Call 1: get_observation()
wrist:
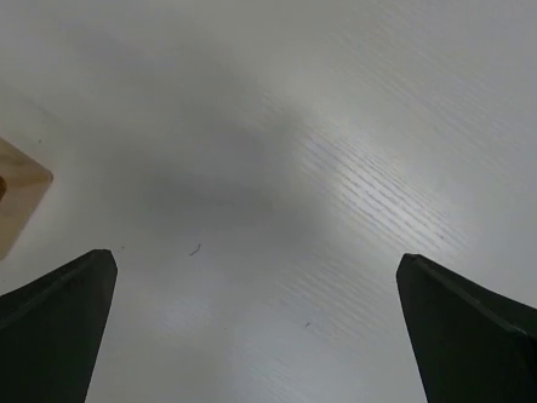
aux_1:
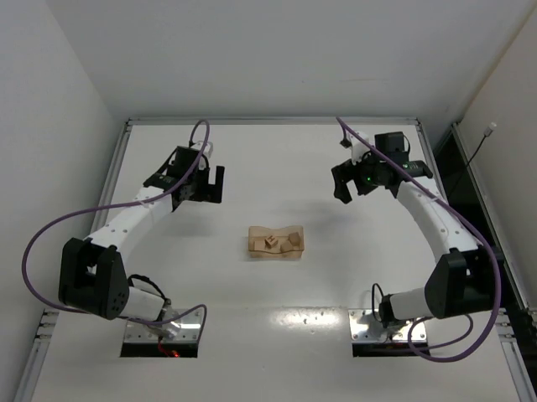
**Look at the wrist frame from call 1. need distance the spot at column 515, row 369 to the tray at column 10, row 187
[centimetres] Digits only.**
28.7

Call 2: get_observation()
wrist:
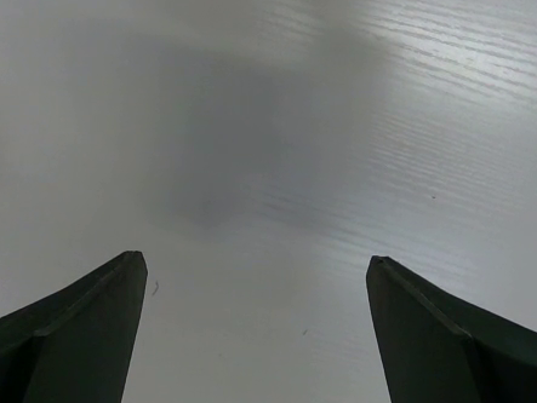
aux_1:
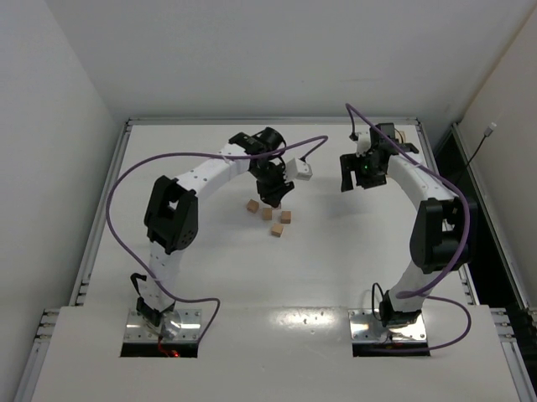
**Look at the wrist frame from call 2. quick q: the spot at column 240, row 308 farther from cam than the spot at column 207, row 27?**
Yes

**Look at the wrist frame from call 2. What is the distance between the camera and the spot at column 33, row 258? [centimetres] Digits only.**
28.3

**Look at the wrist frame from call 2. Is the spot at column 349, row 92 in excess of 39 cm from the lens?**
No

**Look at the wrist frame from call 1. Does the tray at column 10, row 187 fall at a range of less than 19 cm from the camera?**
No

